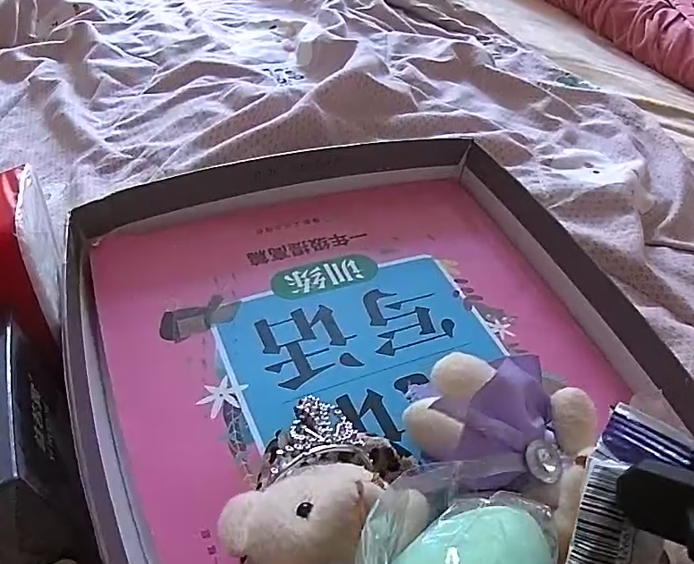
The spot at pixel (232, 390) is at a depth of 21.1cm.
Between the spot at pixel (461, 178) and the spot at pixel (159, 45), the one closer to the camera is the spot at pixel (461, 178).
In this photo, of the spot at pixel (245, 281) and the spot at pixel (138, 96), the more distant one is the spot at pixel (138, 96).
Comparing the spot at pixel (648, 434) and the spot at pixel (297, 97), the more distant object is the spot at pixel (297, 97).
